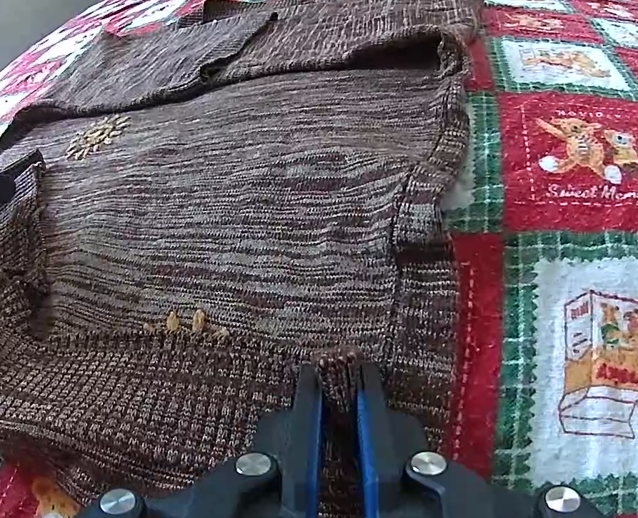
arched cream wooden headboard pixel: Not in this picture
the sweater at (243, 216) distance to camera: 6.5 inches
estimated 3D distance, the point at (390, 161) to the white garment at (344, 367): No white garment in view
